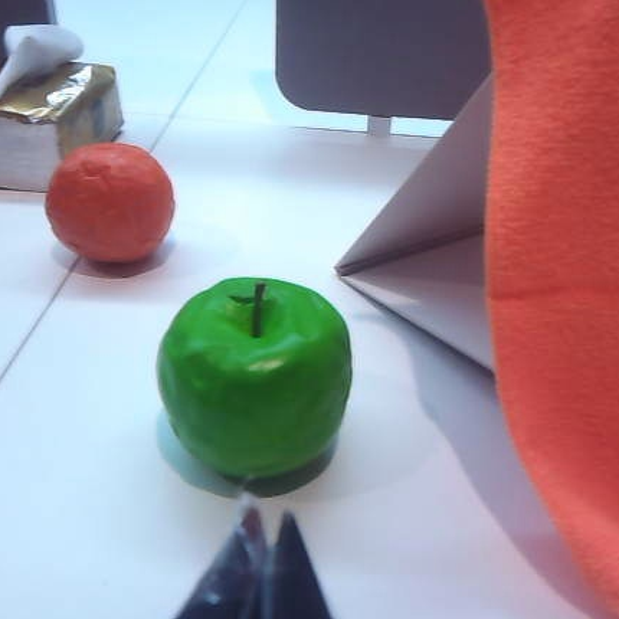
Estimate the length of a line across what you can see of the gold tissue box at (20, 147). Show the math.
Actual size ≈ 7.9 cm
Opposite edges: (19, 82), (21, 188)
Apparent size = √((21 - 19)² + (188 - 82)²) = 106 px
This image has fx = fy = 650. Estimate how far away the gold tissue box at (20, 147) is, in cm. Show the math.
Distance = focal length · actual size / apparent size = 650 · 7.9 / 106 = 48.4 cm
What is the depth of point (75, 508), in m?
0.26
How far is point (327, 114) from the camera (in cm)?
67.2
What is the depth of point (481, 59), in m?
0.59
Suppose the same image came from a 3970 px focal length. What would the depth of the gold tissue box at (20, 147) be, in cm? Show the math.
Distance = focal length · actual size / apparent size = 3970 · 7.9 / 106 = 295.9 cm
